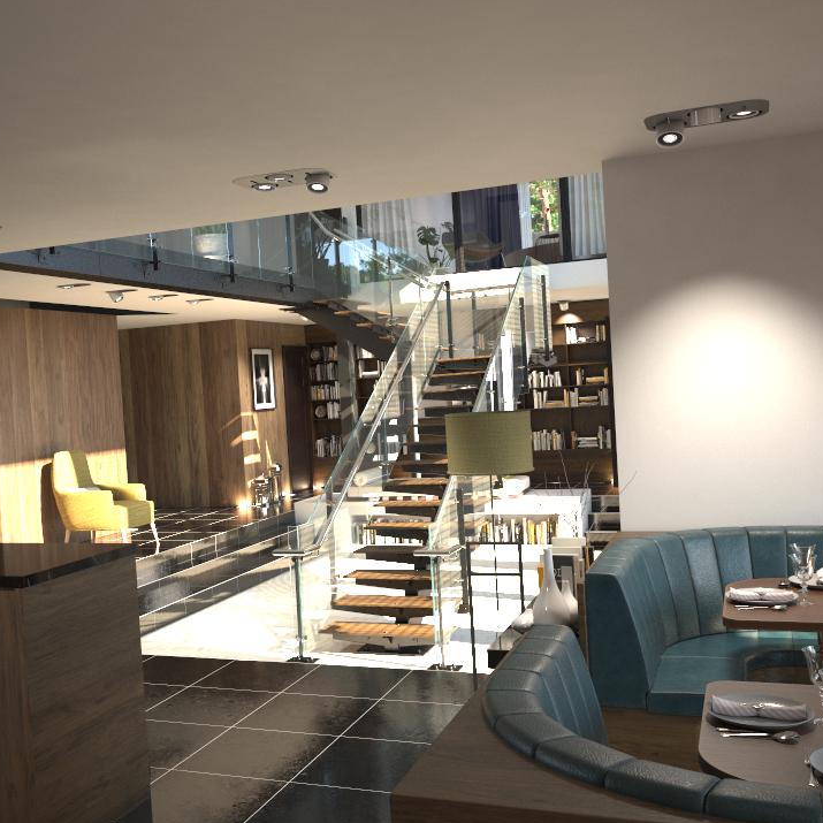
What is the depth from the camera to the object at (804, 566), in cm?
420.4
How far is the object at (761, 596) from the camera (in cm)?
406.8
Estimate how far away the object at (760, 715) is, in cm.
271.8
